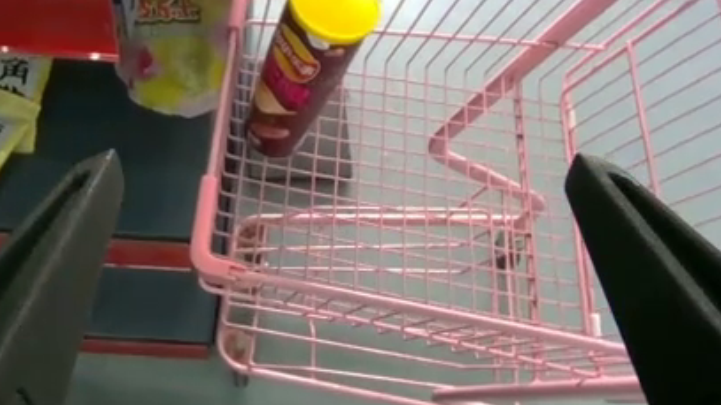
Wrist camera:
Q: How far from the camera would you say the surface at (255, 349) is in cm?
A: Approx. 108.6 cm
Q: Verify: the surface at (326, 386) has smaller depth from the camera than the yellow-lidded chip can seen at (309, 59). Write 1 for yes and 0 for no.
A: 0
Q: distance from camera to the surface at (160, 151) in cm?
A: Approx. 67.6 cm
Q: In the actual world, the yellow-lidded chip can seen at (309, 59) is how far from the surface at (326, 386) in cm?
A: Approx. 74.5 cm
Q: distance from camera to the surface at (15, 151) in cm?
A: Approx. 63.9 cm
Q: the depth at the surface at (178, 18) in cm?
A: Approx. 60.2 cm
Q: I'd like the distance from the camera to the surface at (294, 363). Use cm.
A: Approx. 109.3 cm
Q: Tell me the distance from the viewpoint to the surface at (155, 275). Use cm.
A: Approx. 100.3 cm
